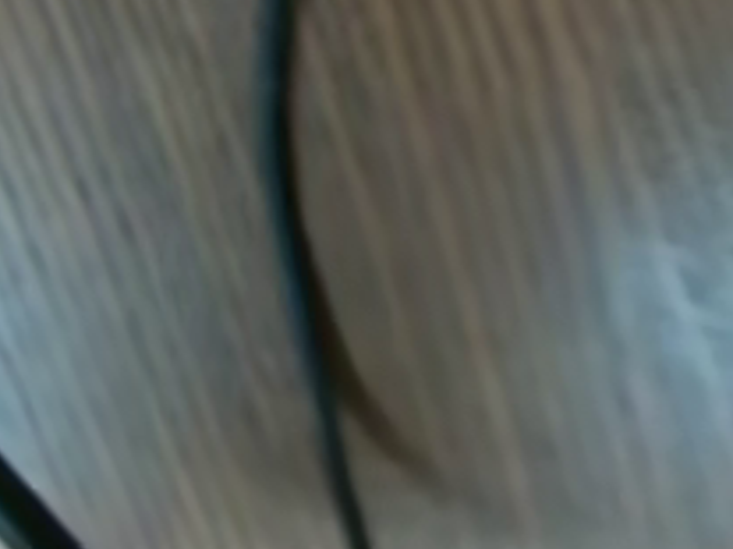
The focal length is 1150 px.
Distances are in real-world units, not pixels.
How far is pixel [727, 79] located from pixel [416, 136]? 1.6 inches
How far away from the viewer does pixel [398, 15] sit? 5.9 inches
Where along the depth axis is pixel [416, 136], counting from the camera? 6.0 inches
